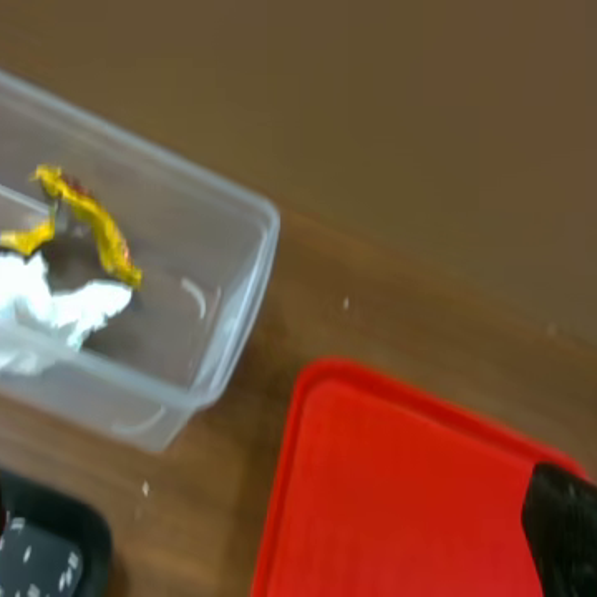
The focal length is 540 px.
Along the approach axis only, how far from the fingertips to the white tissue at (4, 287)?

23.4 cm

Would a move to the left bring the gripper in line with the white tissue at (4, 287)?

Yes

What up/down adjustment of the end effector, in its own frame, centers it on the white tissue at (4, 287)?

Down by 6.8 cm

